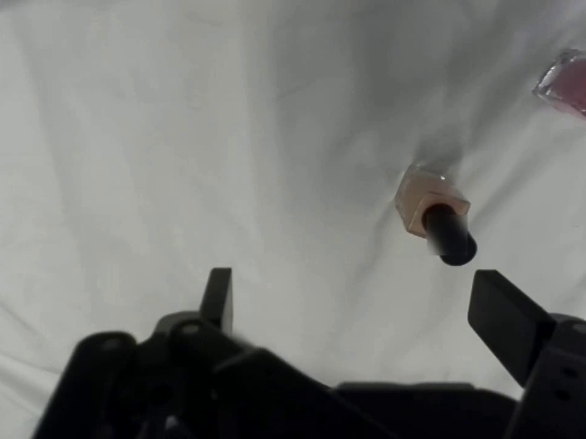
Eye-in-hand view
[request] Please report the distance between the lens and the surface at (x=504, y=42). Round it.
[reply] 10in
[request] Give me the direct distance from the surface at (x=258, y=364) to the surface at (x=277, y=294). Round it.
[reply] 9in
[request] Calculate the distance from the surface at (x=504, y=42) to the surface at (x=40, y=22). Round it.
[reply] 10in
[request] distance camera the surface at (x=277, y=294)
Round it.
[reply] 13in
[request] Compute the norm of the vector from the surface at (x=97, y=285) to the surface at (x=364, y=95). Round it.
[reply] 9in
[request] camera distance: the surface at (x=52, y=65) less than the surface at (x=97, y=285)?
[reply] Yes
